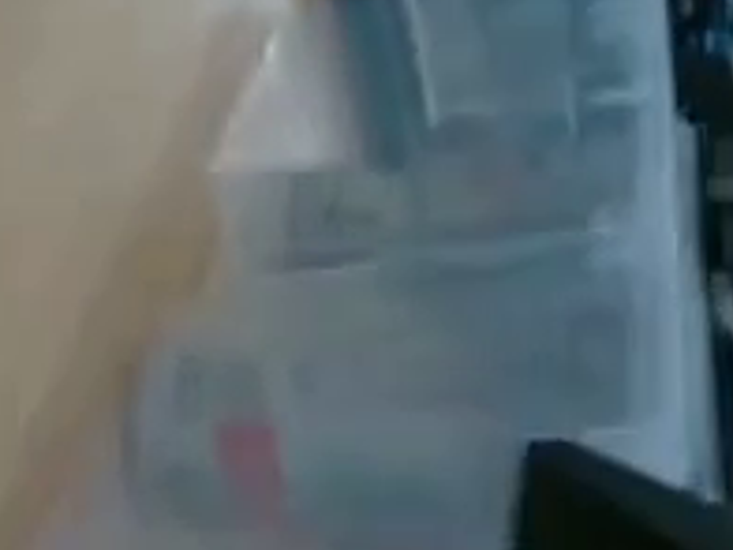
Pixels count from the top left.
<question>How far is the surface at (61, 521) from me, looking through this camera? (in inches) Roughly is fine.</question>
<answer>12 inches</answer>
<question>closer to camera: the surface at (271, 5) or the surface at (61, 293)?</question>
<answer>the surface at (61, 293)</answer>
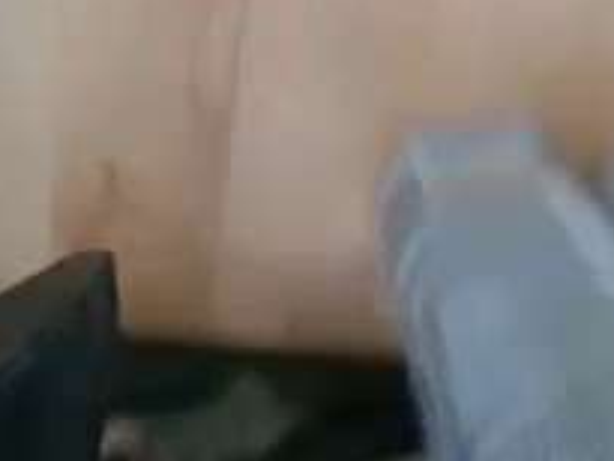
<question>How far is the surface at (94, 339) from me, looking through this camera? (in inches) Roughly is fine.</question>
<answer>4 inches</answer>
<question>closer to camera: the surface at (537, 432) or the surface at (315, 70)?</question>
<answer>the surface at (537, 432)</answer>
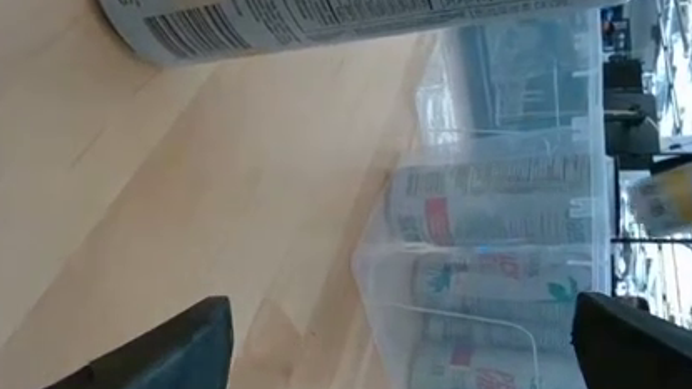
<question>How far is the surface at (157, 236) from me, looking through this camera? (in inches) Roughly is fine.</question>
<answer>7 inches</answer>
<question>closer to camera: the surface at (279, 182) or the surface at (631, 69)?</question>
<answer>the surface at (279, 182)</answer>
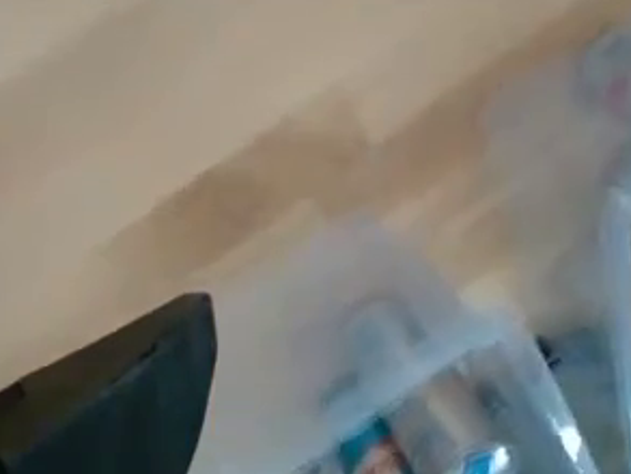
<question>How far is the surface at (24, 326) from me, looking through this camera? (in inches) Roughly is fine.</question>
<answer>15 inches</answer>
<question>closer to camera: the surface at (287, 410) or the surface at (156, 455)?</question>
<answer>the surface at (156, 455)</answer>
